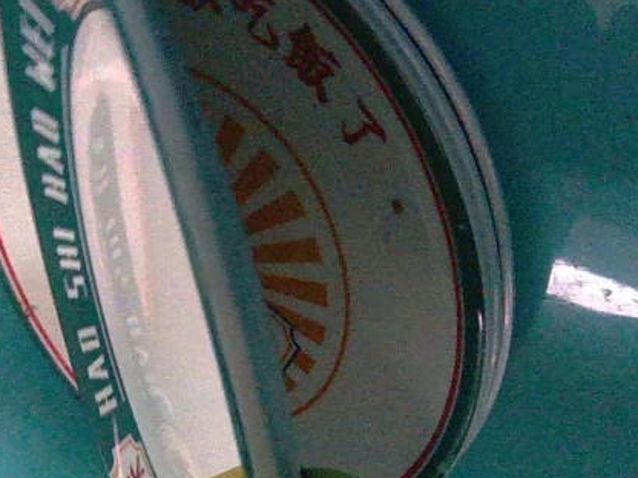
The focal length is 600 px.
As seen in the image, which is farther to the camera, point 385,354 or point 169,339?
point 169,339

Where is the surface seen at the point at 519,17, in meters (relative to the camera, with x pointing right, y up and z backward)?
(0.038, 0.042, -0.119)

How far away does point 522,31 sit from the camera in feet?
0.39

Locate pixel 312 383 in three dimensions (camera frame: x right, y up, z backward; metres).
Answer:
(-0.002, -0.038, -0.156)

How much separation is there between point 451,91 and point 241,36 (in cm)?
4.5

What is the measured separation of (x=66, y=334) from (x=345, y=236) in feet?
0.40

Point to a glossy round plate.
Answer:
(195, 282)

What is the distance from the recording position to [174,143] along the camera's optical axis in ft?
0.21

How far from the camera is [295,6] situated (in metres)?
0.12

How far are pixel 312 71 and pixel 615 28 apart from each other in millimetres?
55

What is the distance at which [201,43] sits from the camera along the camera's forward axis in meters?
0.13

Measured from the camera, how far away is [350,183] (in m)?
0.13

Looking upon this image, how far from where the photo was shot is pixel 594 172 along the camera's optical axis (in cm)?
12.0

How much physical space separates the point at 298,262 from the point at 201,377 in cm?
4.9

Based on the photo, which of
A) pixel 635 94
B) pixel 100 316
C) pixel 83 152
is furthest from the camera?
pixel 100 316

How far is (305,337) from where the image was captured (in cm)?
15.2

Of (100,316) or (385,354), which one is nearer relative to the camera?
(385,354)

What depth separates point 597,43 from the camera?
0.372 ft
